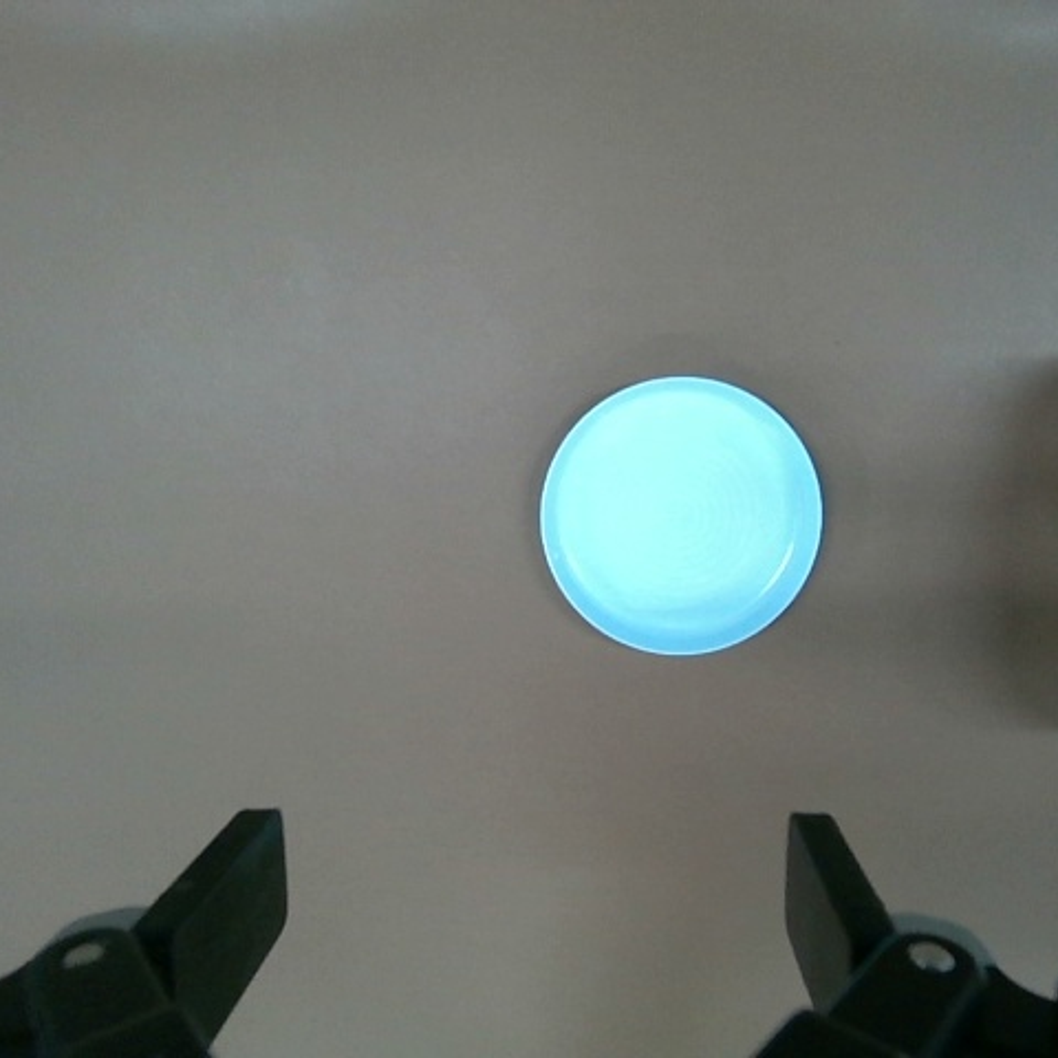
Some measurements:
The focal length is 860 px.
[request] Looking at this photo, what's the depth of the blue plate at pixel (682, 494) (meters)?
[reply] approximately 0.577m
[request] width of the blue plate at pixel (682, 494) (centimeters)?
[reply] approximately 18.7cm
